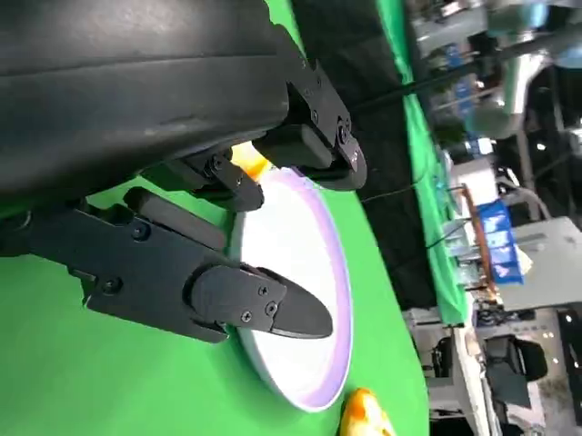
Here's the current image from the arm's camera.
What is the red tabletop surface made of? The tabletop surface is green, not red, and I can't be sure what it's made of.
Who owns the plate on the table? The photo can't show who owns the plate.
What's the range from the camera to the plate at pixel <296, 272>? 329 millimeters
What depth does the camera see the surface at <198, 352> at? 204 millimeters
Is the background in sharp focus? No, it's blurry.
